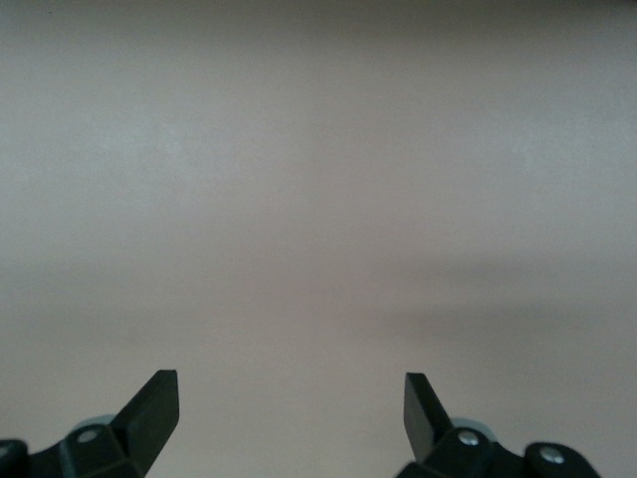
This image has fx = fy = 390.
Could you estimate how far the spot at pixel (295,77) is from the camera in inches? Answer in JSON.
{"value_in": 20.4}

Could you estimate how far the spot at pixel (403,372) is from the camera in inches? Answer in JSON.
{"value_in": 22.2}

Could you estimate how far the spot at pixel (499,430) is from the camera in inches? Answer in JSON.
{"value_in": 22.5}

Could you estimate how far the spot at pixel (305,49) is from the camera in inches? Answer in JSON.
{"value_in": 20.2}

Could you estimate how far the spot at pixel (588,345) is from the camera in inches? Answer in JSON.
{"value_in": 21.7}

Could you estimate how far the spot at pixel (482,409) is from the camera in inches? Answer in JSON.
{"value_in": 22.3}

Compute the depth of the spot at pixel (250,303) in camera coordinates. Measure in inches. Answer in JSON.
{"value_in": 22.0}

